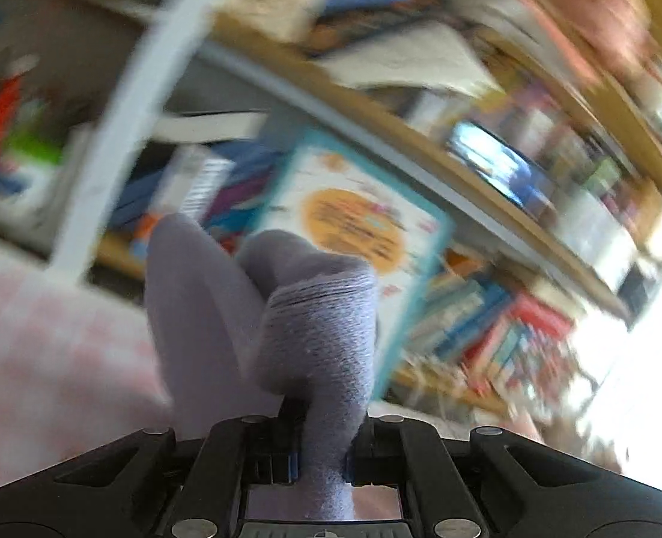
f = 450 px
<question>At what distance from the camera does pixel (420, 314) appear (inches)? No need to be exact. Answer in JSON.</question>
<answer>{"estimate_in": 27}</answer>
<question>At what distance from the camera does pixel (264, 87) appear (inches)? No need to be exact. Answer in JSON.</question>
<answer>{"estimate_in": 22}</answer>
<question>At what distance from the camera does pixel (545, 455) appear (inches)? No need to be exact. Answer in JSON.</question>
<answer>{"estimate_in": 3}</answer>
<question>At what distance from the camera does pixel (338, 70) appear (inches)? No need to be exact. Answer in JSON.</question>
<answer>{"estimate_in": 17}</answer>
<question>At what distance from the camera does pixel (455, 298) appear (inches)? No need to be exact. Answer in JSON.</question>
<answer>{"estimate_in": 27}</answer>
<question>At what distance from the camera does pixel (282, 223) appear (inches)? No need to be exact. Answer in JSON.</question>
<answer>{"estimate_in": 20}</answer>
<question>How far would I have to move to get from pixel (420, 314) to pixel (282, 223) in a straight line (inches)? No need to be exact. Answer in JSON.</question>
<answer>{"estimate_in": 11}</answer>
